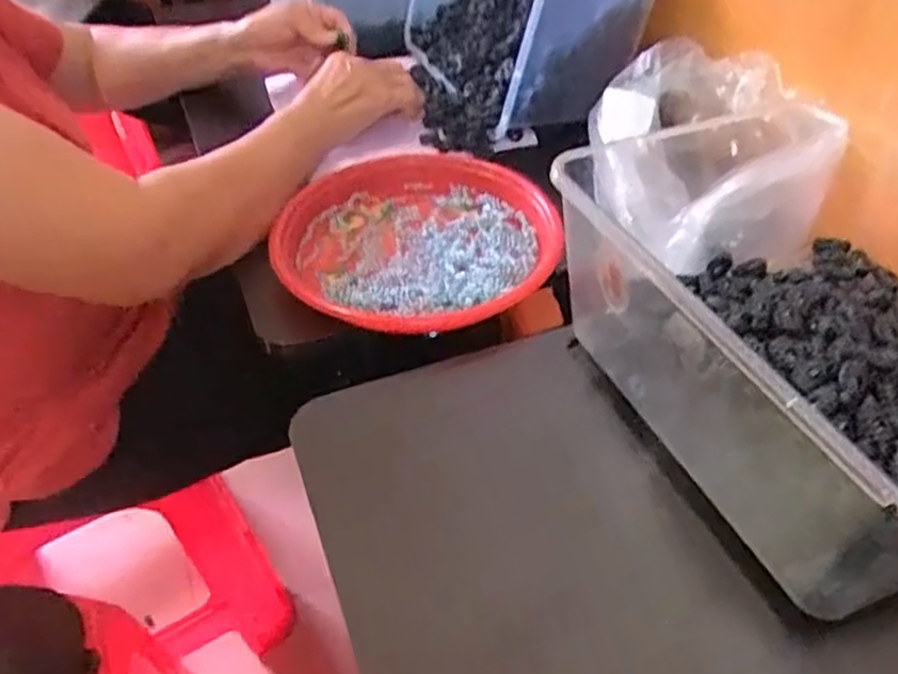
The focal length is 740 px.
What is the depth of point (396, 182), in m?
0.625
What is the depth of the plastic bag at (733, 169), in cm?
64.3
